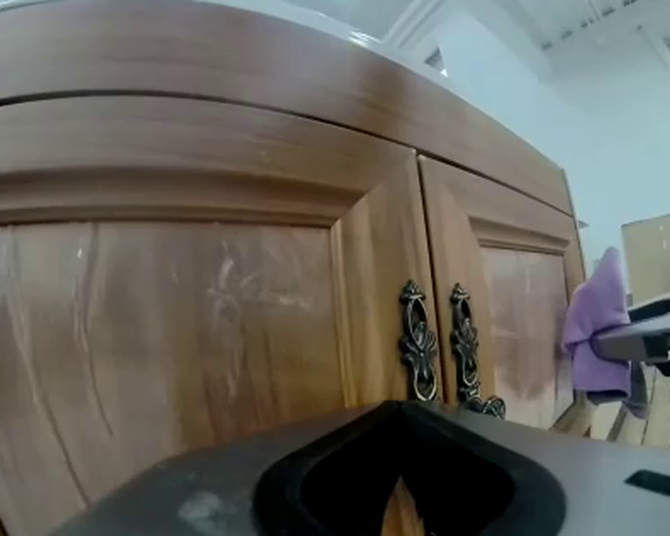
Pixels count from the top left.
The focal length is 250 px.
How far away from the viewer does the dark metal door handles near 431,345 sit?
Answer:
approximately 114 mm
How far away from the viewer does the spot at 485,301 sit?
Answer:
approximately 143 mm
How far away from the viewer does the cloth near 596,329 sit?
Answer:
approximately 151 mm
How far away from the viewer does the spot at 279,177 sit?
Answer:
approximately 105 mm
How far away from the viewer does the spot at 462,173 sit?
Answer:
approximately 150 mm
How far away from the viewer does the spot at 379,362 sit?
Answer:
approximately 108 mm
